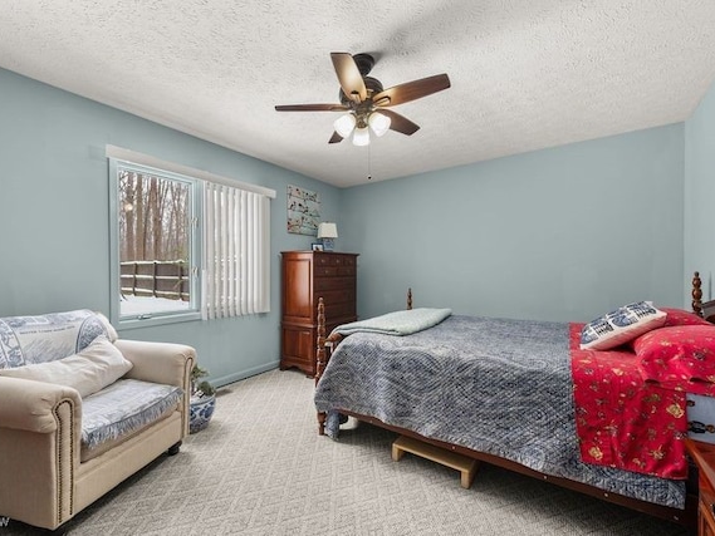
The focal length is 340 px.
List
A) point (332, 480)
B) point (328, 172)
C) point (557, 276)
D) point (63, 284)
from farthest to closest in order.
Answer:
point (328, 172) → point (557, 276) → point (63, 284) → point (332, 480)

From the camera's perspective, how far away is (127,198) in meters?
2.90

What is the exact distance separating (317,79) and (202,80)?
2.55ft

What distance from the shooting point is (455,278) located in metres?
4.34

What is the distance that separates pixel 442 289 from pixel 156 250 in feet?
10.8

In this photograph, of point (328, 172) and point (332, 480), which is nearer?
point (332, 480)

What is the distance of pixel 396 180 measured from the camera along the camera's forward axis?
15.7ft

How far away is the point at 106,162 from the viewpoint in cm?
260

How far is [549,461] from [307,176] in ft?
13.2

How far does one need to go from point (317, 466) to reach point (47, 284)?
2214 mm

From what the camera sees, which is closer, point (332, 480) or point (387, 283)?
point (332, 480)

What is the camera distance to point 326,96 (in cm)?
251

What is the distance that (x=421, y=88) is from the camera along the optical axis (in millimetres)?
1889

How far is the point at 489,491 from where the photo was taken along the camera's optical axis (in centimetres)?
195

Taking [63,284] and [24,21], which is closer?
[24,21]

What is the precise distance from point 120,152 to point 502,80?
9.47ft

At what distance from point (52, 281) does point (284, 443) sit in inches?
78.4

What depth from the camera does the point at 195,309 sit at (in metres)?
3.36

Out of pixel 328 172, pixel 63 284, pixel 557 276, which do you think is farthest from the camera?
pixel 328 172

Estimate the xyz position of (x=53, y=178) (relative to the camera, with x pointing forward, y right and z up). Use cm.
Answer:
(230, -214, 63)

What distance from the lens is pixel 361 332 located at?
250 centimetres

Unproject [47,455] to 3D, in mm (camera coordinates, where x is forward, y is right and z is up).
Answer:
(1416, -1342, -808)

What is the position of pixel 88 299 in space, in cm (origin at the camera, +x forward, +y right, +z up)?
(250, -204, -24)
